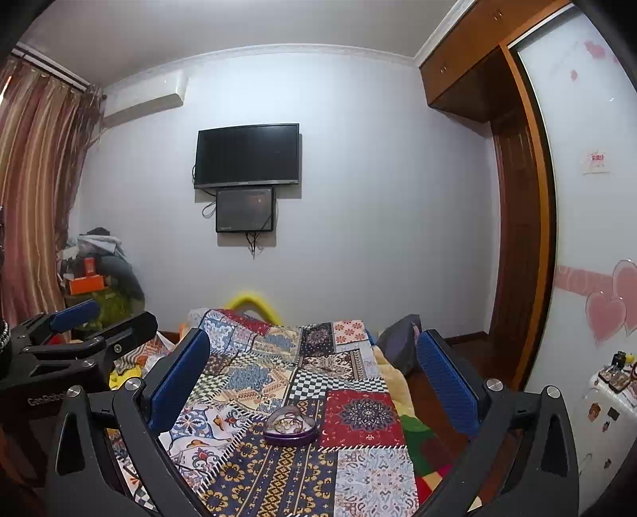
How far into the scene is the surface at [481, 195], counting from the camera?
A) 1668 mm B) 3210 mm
A)
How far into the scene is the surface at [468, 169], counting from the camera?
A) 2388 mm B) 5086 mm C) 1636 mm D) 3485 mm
C)
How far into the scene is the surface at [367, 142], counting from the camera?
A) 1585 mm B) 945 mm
A)
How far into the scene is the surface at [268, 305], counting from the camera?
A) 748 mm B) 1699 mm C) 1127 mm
B)
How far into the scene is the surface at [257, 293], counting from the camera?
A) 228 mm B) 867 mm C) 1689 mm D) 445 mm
C)
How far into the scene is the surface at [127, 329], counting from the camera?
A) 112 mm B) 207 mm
A)
